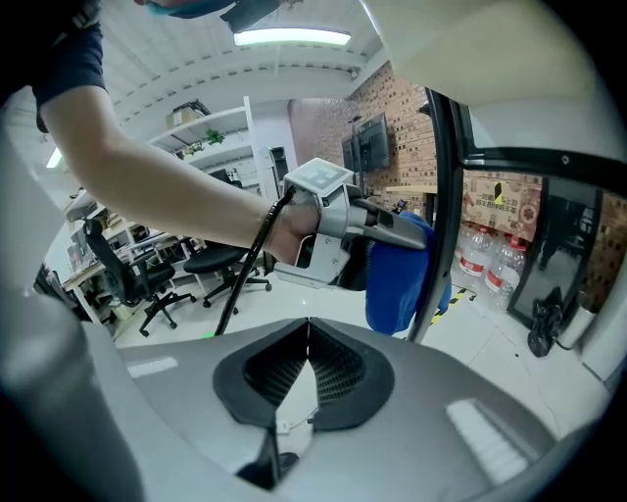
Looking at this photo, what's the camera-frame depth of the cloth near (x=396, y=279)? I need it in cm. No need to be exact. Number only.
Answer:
15
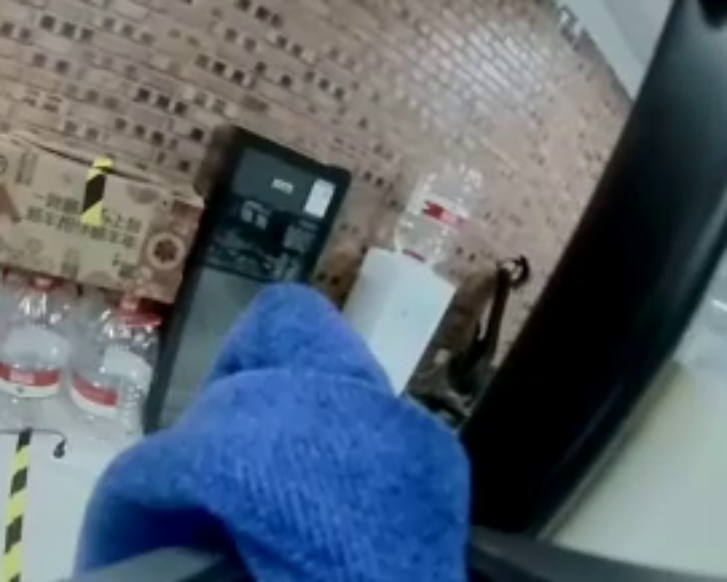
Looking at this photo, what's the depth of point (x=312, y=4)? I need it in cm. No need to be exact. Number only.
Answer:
135
